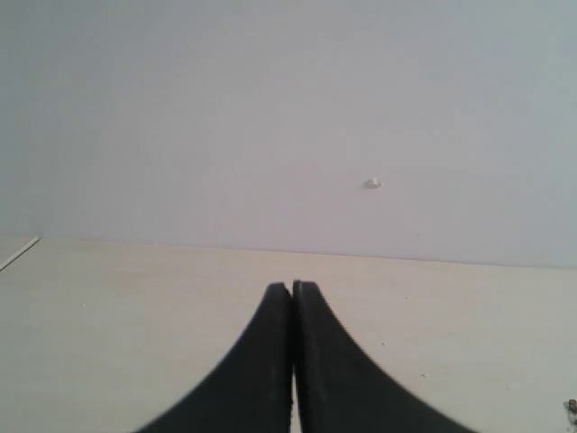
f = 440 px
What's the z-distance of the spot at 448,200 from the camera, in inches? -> Approx. 26.5 inches.
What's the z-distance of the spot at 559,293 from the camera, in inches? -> Approx. 25.7 inches.
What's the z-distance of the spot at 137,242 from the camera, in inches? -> Approx. 27.7 inches.
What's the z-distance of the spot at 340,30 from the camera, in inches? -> Approx. 22.2 inches.
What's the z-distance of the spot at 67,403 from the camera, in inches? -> Approx. 15.6 inches.
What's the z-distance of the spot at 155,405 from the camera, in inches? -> Approx. 15.8 inches.
